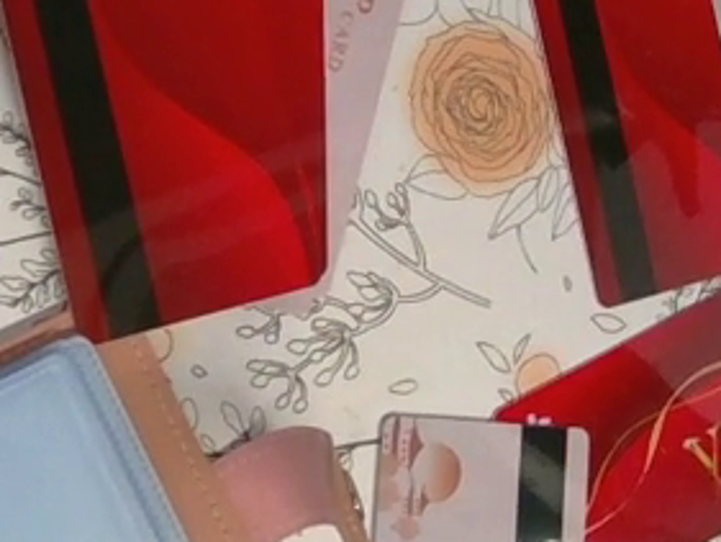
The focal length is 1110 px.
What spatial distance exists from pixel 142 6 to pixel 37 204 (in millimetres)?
46

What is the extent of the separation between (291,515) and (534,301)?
0.077m

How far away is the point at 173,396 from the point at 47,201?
47 millimetres

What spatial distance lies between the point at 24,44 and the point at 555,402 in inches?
5.71

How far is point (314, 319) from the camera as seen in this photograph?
9.51 inches

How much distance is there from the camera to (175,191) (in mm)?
225

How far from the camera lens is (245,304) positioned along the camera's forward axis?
9.23 inches

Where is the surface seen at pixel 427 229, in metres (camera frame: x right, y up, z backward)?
(0.014, 0.010, -0.255)

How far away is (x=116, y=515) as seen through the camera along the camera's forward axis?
21.3cm

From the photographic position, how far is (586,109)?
10.74 inches

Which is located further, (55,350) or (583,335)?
(583,335)

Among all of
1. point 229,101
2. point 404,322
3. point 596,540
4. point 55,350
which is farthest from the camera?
point 596,540

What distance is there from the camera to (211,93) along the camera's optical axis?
22.9cm

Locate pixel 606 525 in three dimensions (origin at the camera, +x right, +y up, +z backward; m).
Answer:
(0.057, -0.059, -0.273)

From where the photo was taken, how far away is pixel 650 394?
0.919ft

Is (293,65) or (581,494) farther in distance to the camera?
(581,494)

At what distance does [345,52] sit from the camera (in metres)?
0.245

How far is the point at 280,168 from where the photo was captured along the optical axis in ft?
0.774

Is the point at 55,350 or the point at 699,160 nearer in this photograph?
the point at 55,350

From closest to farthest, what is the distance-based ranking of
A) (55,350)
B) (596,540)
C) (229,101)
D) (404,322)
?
(55,350)
(229,101)
(404,322)
(596,540)

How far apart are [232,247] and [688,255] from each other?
0.121m

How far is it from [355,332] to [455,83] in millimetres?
63

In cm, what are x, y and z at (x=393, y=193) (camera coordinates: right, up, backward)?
(0.7, 1.8, -25.1)
